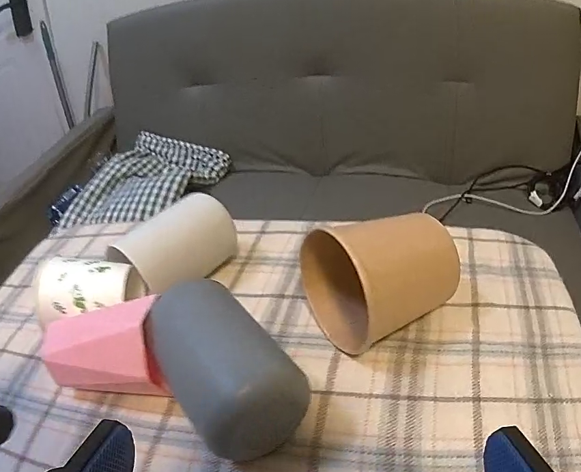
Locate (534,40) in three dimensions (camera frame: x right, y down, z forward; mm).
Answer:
(495, -434, 711)

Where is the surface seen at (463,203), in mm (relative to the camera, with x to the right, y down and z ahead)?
(352, -76, 814)

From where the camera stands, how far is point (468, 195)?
2.708 ft

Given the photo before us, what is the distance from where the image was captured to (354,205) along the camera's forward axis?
83.9 cm

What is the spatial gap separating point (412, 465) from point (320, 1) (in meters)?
0.89

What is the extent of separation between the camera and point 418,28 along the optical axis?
2.565 feet

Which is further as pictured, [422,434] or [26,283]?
[26,283]

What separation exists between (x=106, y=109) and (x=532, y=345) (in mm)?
1202

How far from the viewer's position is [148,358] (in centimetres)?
24.0

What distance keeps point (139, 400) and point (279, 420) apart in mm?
118

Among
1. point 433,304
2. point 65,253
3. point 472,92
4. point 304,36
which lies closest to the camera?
point 433,304

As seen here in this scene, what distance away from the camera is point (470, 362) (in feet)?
0.88

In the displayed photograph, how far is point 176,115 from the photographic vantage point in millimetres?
1018

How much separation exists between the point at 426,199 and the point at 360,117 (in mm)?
231

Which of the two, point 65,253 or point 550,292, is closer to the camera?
point 550,292

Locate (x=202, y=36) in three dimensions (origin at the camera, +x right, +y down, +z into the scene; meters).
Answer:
(-0.211, -0.485, 0.920)

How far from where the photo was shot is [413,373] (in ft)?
0.87

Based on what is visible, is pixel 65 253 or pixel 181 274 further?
pixel 65 253

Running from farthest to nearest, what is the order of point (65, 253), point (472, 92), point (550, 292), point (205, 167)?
point (205, 167)
point (472, 92)
point (65, 253)
point (550, 292)

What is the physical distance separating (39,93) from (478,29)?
135.4 centimetres

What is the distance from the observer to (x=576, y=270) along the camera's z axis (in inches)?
24.66

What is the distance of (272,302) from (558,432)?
23.9 centimetres

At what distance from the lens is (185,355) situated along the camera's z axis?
22.5 cm
